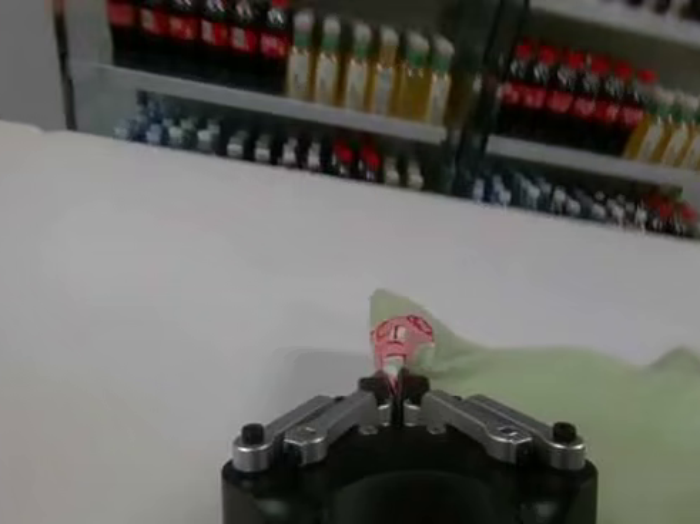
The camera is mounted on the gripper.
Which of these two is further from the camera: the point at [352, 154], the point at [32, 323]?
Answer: point at [352, 154]
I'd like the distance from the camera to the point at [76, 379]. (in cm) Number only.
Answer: 25.8
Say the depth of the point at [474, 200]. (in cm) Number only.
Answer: 136.7
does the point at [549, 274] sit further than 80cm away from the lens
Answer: no
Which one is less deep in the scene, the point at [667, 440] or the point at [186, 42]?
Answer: point at [667, 440]
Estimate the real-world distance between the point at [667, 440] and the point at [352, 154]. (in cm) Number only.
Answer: 119.4
